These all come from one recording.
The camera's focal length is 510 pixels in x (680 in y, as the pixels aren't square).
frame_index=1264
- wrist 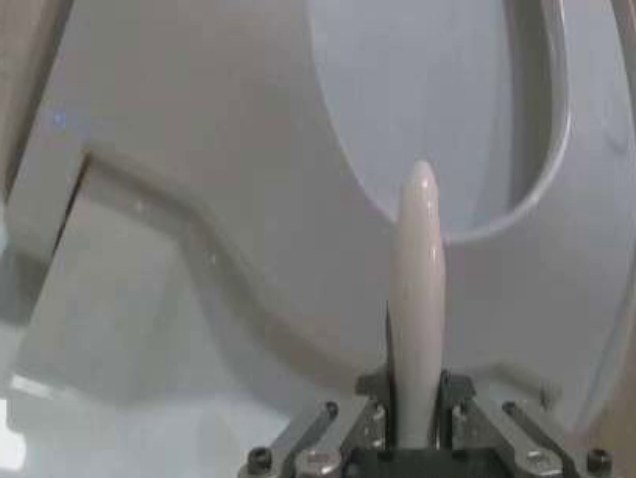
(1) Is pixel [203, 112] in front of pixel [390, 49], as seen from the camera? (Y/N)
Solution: Y.
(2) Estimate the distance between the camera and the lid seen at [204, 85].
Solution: About 266 mm.
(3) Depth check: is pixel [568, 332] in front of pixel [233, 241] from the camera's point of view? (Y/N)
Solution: N.
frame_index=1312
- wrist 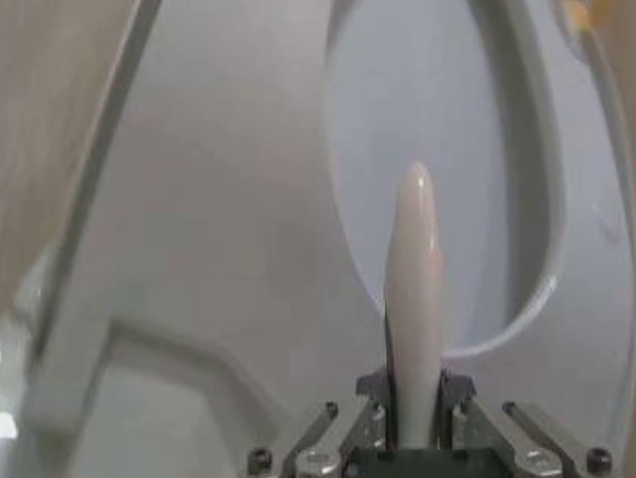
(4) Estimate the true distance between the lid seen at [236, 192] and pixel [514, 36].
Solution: About 289 mm.
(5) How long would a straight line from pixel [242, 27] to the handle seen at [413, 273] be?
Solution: About 141 mm.
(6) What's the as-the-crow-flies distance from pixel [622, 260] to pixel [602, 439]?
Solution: About 105 mm.
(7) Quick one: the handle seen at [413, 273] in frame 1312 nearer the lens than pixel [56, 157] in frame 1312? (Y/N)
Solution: Y.
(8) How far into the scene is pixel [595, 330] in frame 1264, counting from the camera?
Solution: About 331 mm.
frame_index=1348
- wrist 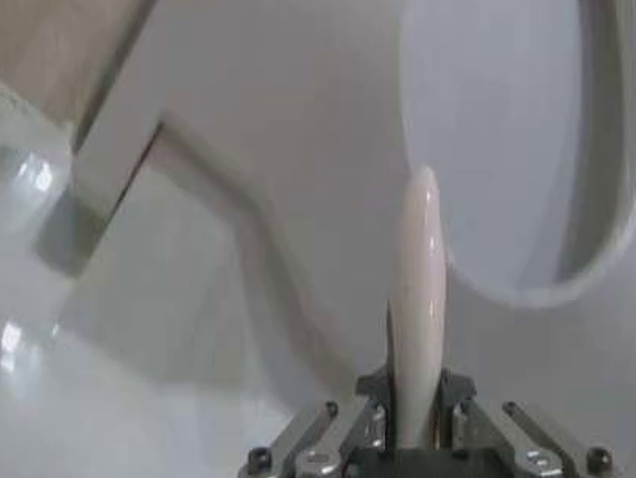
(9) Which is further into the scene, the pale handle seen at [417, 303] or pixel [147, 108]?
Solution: Pixel [147, 108].
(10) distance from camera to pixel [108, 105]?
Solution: About 246 mm.
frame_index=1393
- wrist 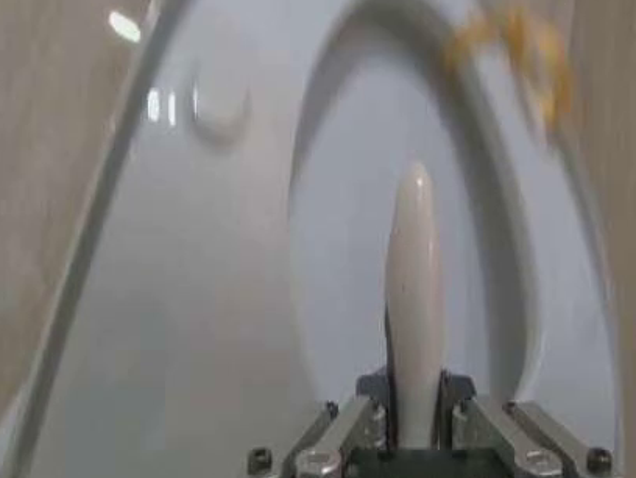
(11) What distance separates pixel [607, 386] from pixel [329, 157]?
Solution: About 252 mm.
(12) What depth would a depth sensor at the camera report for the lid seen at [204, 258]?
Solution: About 266 mm.
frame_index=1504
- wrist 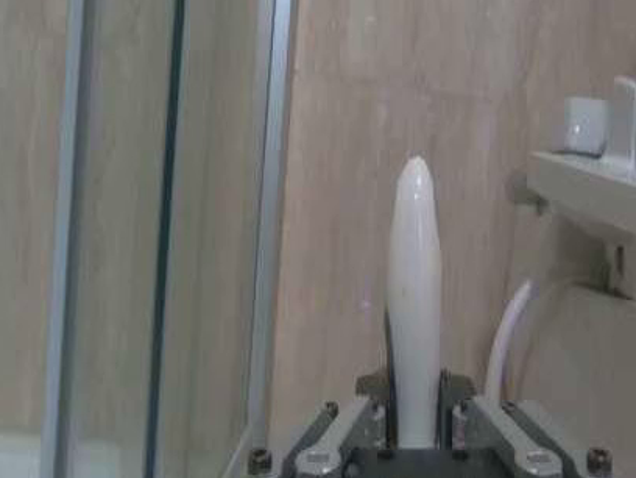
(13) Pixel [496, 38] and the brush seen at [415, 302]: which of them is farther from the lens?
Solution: Pixel [496, 38].
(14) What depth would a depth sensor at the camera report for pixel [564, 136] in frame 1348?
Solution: About 379 mm.
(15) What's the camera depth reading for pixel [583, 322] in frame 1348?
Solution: About 306 mm.
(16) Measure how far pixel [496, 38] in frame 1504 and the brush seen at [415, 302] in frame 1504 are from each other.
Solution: About 681 mm.
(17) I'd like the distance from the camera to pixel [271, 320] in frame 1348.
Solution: About 279 mm.
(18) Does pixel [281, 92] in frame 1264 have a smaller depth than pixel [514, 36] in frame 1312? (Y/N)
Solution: Y.
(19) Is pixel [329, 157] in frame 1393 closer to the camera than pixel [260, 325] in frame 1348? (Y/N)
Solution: N.
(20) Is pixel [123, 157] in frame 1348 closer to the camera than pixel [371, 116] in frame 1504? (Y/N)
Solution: Y.
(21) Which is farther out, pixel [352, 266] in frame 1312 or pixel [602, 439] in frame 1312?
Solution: Pixel [602, 439] in frame 1312.
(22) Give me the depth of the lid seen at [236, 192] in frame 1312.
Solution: About 263 mm.
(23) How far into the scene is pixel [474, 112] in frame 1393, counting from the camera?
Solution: About 444 mm.
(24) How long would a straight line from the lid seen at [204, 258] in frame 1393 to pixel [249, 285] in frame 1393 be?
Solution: About 25 mm.
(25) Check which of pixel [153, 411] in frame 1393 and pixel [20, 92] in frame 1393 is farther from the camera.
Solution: Pixel [20, 92] in frame 1393.
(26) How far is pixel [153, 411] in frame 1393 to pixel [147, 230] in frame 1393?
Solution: About 65 mm.
